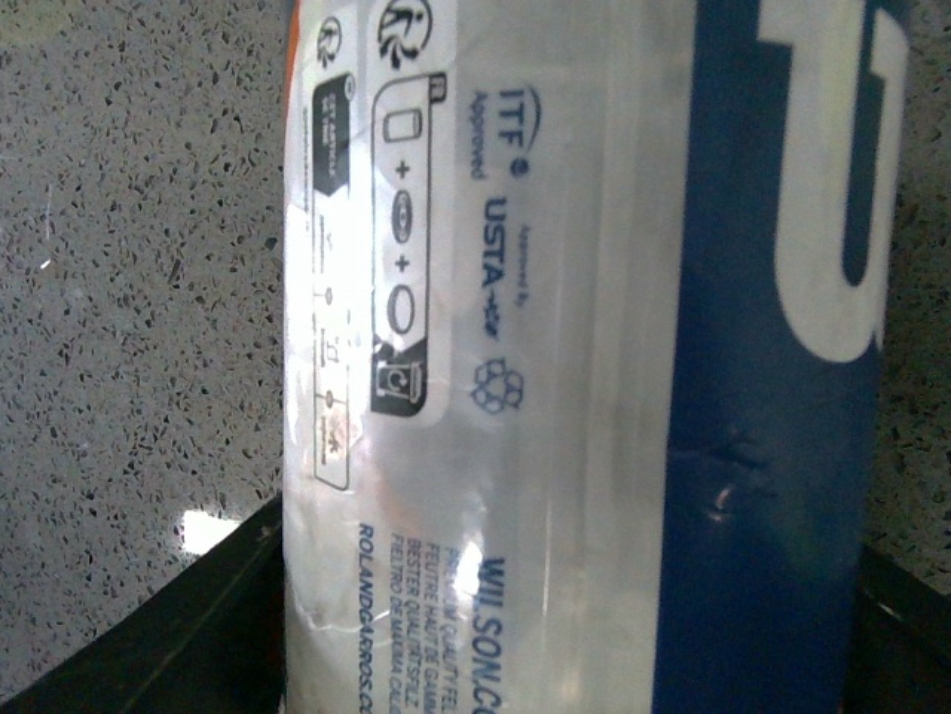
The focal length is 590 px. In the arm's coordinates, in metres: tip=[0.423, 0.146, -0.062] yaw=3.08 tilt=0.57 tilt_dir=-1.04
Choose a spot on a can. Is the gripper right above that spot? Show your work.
Can: pixel (659, 497)
Going straight down, the gripper lands at: (522, 497)
Error right in the image ≈ 0.023 m
Error up in the image ≈ 0.011 m
Image right, in the arm's axes = (cos(yaw), sin(yaw)) = (cos(3.08), sin(3.08)) = (-0.998, 0.062)
Image up, in the arm's axes = (-sin(yaw), cos(yaw)) = (-0.062, -0.998)
Move = error right · image right + error up · image up = 0.023 · (-0.998, 0.062) + 0.011 · (-0.062, -0.998) = (-0.024, -0.010) m
Goal = tip + move = (0.423, 0.146) + (-0.024, -0.010) = (0.399, 0.136) m
Distance to move = √((-0.024)² + (-0.010)²) = 0.026 m
Lined up (within 0.02 m)? 0.026 ≥ 0.02, so no
